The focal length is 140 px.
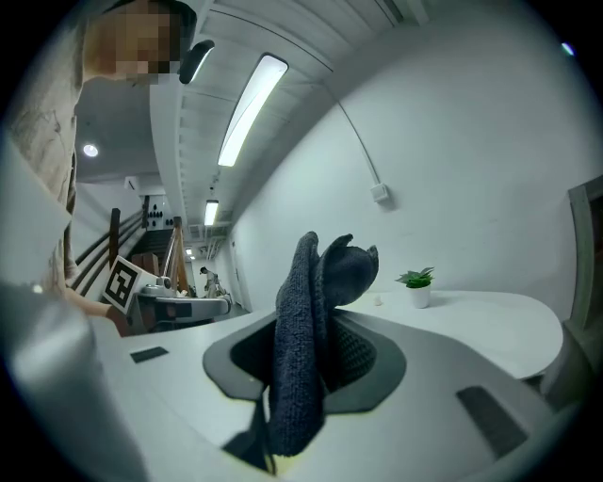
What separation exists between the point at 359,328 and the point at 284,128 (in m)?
1.856

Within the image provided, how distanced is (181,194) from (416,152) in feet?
9.293

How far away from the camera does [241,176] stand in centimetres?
209.9

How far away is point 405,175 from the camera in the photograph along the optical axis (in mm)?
604

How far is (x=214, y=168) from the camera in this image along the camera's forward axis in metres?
1.716

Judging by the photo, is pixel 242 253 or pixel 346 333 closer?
pixel 346 333

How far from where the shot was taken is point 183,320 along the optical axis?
13.8cm

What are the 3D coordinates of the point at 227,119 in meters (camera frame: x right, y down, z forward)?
(-0.774, -1.243, 1.093)

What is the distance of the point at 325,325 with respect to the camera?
0.081 meters

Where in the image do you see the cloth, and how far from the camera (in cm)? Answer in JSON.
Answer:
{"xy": [302, 348], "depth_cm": 6.8}

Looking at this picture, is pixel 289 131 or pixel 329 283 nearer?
pixel 329 283

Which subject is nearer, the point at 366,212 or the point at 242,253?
the point at 366,212

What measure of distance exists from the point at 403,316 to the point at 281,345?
616 millimetres

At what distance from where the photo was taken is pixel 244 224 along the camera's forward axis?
251.0cm

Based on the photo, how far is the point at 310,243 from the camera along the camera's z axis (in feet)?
0.364

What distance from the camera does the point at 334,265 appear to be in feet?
0.344

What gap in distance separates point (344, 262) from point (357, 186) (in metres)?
0.861

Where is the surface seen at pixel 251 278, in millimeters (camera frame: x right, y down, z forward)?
(-989, 703, 2566)
